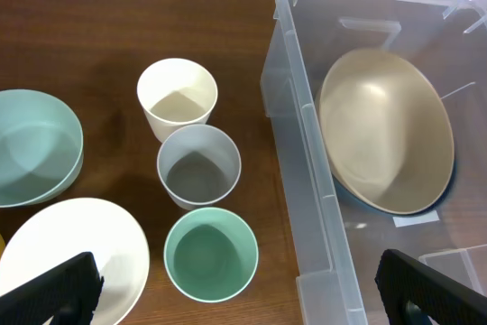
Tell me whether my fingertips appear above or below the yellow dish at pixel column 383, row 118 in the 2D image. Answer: below
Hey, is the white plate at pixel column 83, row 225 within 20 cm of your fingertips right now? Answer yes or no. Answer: no
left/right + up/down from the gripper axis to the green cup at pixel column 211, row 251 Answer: left: 3 cm; down: 15 cm
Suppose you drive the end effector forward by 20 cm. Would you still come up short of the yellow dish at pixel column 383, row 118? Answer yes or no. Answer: yes
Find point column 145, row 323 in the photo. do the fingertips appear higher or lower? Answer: higher
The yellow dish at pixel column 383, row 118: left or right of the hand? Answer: right
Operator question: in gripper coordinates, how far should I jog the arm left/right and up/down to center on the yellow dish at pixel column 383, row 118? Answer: right: 20 cm; down: 5 cm
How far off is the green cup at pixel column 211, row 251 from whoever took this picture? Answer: ~32 cm
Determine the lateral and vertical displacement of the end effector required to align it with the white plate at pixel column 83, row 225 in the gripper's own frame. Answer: left: 16 cm; down: 11 cm
